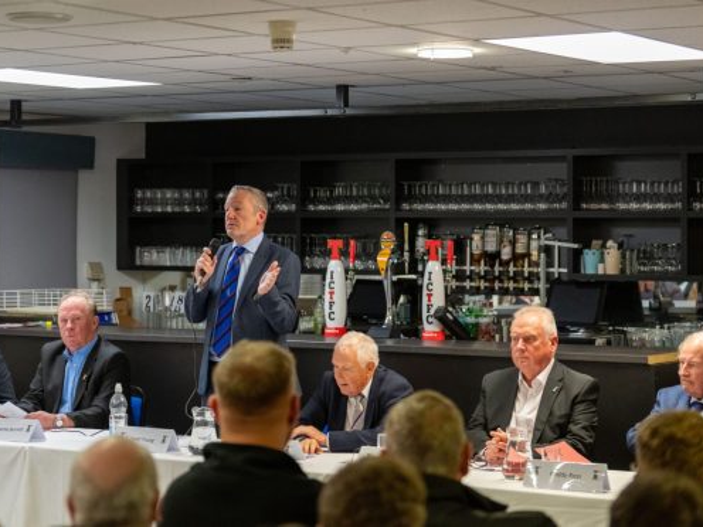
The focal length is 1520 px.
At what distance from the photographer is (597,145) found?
10780 mm

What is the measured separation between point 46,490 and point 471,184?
5.70 m

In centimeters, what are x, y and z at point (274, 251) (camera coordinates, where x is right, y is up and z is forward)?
(-35, 5, 687)

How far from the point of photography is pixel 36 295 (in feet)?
37.8

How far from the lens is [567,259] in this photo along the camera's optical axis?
10611mm

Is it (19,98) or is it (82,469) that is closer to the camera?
(82,469)

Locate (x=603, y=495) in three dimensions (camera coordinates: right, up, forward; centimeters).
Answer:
(80, -74, 483)

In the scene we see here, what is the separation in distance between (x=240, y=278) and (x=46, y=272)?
5.56 metres

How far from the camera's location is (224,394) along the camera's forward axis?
11.8 feet

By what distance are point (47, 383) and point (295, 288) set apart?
4.51 ft

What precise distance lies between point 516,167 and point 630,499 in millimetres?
8660

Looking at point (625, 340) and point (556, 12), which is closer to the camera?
point (556, 12)

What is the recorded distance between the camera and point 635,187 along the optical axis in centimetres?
1043

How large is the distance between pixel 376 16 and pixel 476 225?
499 centimetres

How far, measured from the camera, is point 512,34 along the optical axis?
271 inches

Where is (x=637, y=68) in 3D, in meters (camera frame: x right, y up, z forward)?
(1.56, 1.07, 8.33)

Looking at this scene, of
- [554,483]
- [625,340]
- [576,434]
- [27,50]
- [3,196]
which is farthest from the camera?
[3,196]

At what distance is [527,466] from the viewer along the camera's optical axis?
504 cm

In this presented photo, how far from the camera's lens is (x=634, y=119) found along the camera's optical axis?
10.6 metres

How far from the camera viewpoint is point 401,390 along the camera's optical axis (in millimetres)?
6338

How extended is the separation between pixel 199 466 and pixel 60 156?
29.0 feet

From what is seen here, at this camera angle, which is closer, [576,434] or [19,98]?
[576,434]

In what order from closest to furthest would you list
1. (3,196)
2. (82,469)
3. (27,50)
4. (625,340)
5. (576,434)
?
(82,469) → (576,434) → (27,50) → (625,340) → (3,196)
